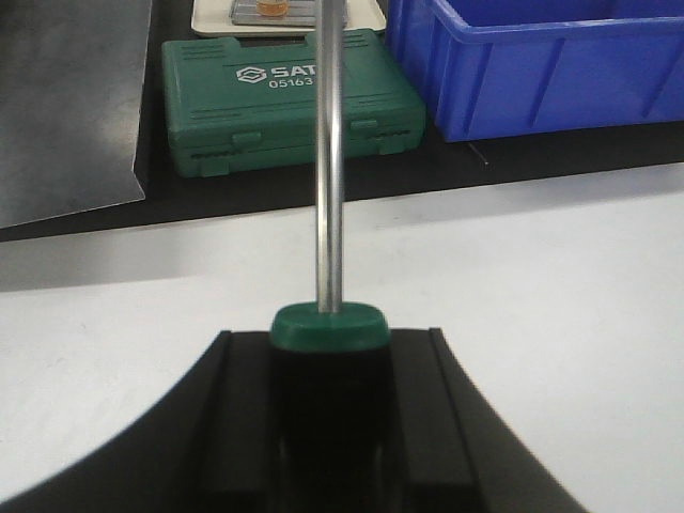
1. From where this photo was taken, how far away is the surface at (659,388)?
53.7 cm
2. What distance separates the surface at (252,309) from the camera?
59.3 cm
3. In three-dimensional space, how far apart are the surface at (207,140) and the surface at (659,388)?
56.9 cm
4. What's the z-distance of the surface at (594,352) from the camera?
56.7 cm
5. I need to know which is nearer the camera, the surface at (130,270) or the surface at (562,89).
The surface at (130,270)
